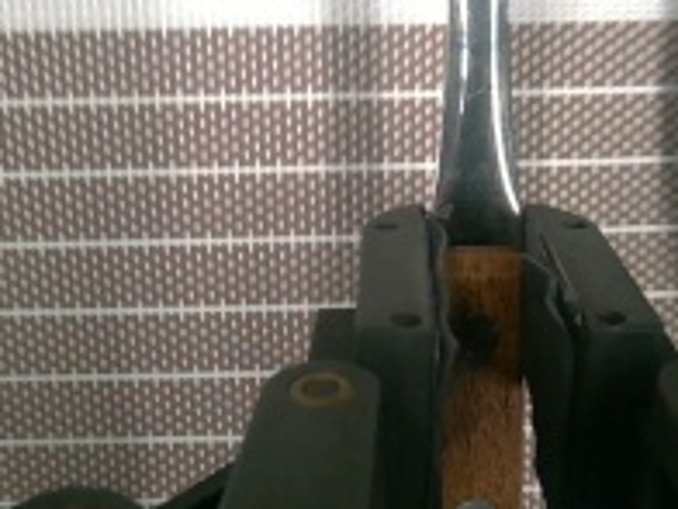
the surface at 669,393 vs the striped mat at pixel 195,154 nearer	surface at 669,393
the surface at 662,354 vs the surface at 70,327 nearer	surface at 662,354
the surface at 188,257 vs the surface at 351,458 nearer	surface at 351,458
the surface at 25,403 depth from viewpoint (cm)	15.1
